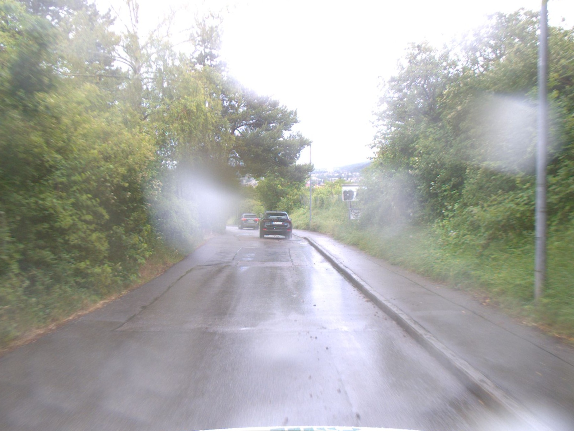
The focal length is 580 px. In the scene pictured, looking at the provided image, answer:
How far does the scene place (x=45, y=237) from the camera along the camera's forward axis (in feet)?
28.5

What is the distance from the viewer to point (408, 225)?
17804 millimetres

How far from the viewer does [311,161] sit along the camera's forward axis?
4302 centimetres

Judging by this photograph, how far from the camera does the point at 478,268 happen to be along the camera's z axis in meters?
9.76

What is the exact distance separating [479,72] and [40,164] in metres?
12.2

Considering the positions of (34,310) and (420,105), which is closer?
(34,310)

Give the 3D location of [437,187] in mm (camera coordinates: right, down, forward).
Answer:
(4146, -726, 15936)

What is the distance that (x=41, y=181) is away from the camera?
873 centimetres

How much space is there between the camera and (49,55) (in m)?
6.30

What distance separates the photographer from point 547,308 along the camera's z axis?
22.5 feet

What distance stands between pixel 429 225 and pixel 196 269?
657cm

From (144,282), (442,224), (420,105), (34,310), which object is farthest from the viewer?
(420,105)

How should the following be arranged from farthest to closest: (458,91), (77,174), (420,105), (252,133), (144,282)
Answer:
(252,133)
(420,105)
(458,91)
(144,282)
(77,174)

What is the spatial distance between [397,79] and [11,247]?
1395cm

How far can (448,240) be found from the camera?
1252 cm

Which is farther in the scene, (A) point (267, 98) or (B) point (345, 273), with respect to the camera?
(A) point (267, 98)

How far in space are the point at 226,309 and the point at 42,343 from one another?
119 inches

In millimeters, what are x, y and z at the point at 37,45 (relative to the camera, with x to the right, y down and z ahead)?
(-2597, -1683, 6012)

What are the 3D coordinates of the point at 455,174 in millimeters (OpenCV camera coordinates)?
(4433, -1023, 15259)

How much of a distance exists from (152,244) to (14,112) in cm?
730

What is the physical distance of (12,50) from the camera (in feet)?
19.9

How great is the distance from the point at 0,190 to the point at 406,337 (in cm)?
558
